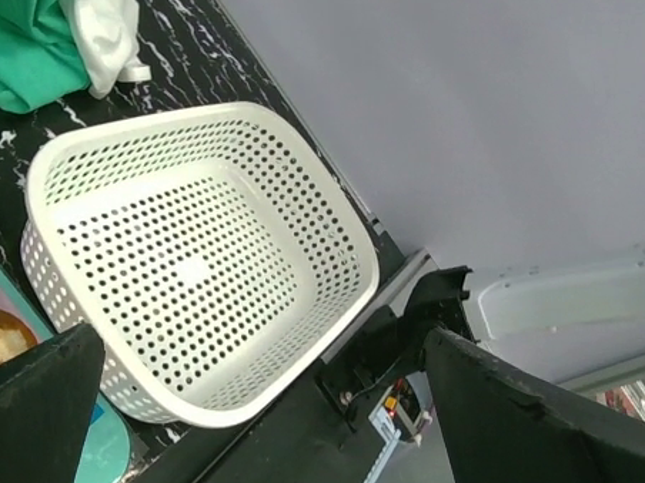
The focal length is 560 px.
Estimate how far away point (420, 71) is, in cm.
81.5
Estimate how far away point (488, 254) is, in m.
0.855
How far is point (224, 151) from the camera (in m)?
0.619
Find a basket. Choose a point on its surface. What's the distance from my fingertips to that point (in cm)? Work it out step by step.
Where the fingertips would meet: pixel (266, 331), depth ≈ 14.9 cm
Basket: pixel (193, 231), depth ≈ 55.7 cm
Forward = object depth - fingertip depth = 55.7 - 14.9 = 40.8 cm
Right of the fingertips ≈ -7.8 cm
Down from the fingertips ≈ -4.7 cm
Distance = sqrt(forward^2 + right^2 + down^2) = sqrt(40.8^2 + (-7.8)^2 + (-4.7)^2) = 41.8 cm
